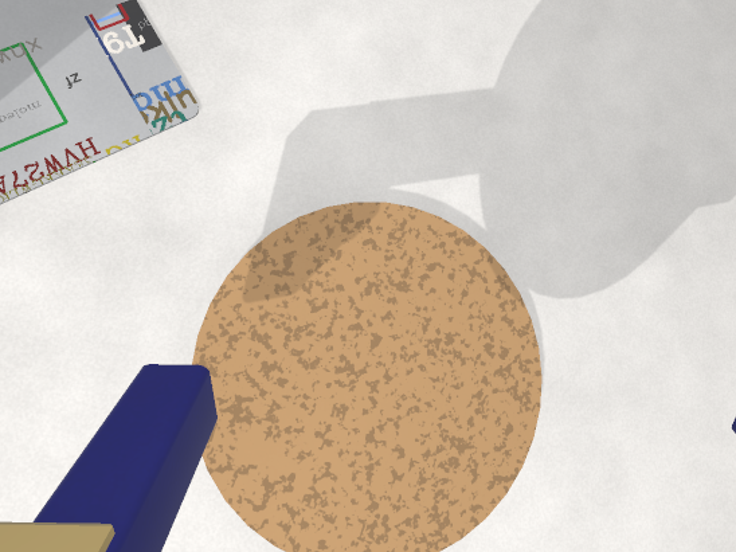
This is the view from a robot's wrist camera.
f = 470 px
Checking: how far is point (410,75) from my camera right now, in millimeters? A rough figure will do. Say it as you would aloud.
One hundred forty-six millimetres
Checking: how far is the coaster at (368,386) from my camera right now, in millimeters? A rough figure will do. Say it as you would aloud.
One hundred thirty millimetres
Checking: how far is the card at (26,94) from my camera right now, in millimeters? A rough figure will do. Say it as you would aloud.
One hundred twenty-seven millimetres
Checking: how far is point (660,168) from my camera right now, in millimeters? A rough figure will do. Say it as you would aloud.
One hundred fifty-seven millimetres
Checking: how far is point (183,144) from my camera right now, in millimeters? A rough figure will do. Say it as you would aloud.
One hundred thirty-three millimetres
